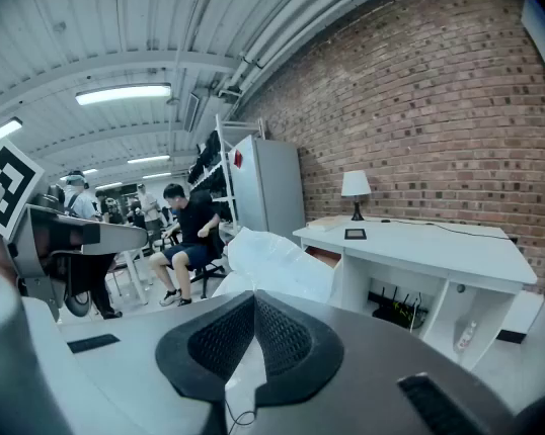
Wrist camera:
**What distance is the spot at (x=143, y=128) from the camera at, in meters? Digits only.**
2.24

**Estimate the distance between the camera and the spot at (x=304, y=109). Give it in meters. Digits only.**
1.36

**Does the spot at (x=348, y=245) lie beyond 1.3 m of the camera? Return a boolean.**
False

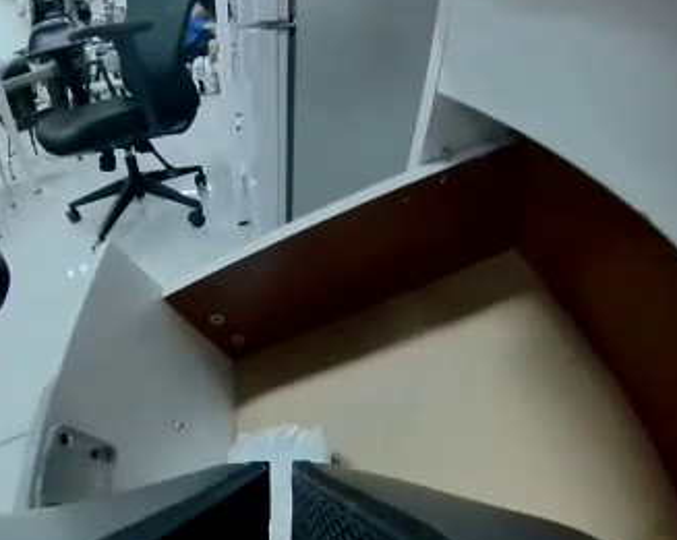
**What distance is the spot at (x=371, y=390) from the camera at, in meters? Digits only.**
0.21

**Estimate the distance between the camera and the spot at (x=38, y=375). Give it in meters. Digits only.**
0.62

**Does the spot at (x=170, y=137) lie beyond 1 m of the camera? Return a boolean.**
True

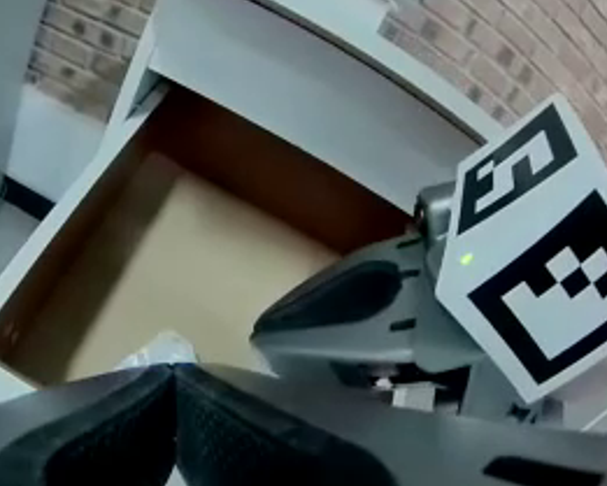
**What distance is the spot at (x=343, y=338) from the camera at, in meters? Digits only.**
0.18

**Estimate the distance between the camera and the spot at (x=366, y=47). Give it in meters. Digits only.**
0.19

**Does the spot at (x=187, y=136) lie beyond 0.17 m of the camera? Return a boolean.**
True

